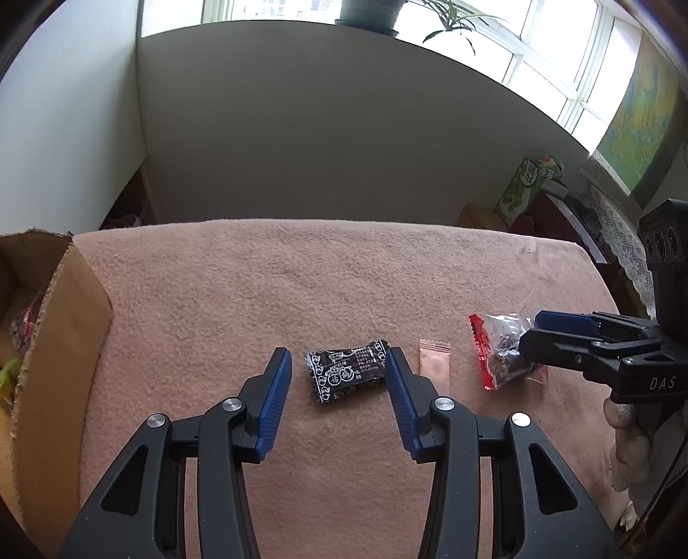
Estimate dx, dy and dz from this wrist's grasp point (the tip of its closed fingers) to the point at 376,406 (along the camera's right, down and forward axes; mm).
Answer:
(20, 31, 2)

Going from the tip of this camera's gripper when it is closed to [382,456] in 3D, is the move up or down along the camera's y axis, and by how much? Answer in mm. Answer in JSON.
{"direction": "down", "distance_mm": 55}

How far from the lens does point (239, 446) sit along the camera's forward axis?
6.1 centimetres

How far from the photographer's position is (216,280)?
0.160 metres

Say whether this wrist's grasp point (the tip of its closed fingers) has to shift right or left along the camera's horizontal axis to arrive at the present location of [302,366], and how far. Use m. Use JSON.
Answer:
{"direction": "left", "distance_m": 0.020}

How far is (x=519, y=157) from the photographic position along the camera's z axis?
651 millimetres

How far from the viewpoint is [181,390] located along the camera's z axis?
4.52 inches

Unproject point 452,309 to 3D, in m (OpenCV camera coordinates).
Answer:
(0.085, 0.018, 0.184)

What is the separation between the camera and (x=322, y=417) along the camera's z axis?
124mm

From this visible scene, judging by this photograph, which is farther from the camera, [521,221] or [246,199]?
[521,221]

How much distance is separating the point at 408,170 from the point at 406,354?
0.642m

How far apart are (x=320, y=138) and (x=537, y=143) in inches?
28.34

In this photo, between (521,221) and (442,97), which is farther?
(521,221)

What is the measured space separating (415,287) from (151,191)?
705 millimetres

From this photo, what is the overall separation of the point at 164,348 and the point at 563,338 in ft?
0.729

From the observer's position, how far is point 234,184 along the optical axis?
1.964 feet

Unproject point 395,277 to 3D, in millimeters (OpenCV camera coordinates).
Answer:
(41, -5, 191)

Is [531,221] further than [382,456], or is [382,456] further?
[531,221]

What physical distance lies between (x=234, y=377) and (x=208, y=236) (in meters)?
0.109

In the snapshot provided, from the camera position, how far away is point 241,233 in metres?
0.189

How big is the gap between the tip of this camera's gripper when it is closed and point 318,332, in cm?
2.7

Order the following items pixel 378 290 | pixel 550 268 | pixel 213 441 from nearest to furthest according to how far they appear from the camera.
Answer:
pixel 213 441, pixel 378 290, pixel 550 268

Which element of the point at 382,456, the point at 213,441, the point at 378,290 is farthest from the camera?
the point at 378,290

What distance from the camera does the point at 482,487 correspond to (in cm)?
10.6

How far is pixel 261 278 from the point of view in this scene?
6.63 inches

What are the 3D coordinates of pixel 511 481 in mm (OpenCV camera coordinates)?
(46, 53, 44)

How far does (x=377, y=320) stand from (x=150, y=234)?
0.611 ft
